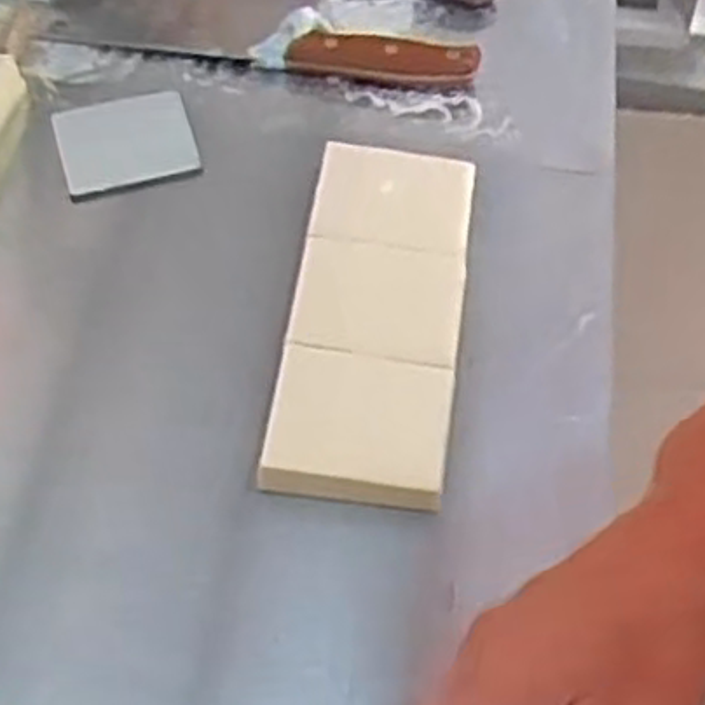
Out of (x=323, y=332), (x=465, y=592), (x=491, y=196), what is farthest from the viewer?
(x=491, y=196)

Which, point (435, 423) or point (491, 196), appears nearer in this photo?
point (435, 423)

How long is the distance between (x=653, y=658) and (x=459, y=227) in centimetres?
34.0

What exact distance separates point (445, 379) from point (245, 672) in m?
0.19

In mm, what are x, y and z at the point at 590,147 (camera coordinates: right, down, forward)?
(156, -134, 748)

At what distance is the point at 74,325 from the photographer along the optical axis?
0.64 m

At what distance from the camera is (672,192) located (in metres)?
1.95

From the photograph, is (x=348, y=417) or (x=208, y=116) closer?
(x=348, y=417)

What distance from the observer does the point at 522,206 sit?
70.9cm

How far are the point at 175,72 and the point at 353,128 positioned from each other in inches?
5.02

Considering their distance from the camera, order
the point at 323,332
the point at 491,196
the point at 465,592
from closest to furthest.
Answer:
the point at 465,592
the point at 323,332
the point at 491,196

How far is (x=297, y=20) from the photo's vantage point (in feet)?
2.50

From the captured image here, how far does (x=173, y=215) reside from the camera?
0.70 metres

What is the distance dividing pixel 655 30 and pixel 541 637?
1.89 metres

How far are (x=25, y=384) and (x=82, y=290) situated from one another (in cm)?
6.8

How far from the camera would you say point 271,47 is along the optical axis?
767 mm

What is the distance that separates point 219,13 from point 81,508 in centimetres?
39.4

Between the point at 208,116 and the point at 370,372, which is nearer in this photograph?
the point at 370,372

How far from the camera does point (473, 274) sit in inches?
26.43

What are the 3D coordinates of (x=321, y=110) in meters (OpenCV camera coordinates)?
(-0.020, -0.161, 0.766)

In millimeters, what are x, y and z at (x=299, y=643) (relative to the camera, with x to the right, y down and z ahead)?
(-25, 139, 529)

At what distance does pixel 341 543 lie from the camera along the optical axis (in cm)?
56.4

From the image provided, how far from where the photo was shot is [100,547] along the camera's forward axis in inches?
22.20
